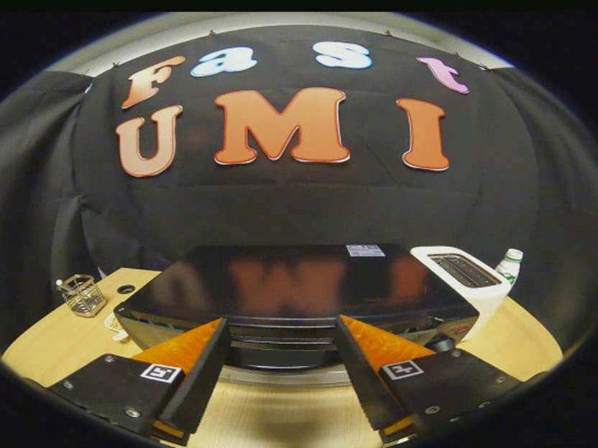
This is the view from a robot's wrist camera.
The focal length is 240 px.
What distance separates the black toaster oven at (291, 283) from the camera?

24.5 cm

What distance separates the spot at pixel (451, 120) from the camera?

49.1 cm

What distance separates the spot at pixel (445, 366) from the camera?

6.3 cm

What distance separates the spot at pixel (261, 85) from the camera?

48.4 cm

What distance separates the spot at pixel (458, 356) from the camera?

6.8 cm

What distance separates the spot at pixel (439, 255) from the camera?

40.1 cm

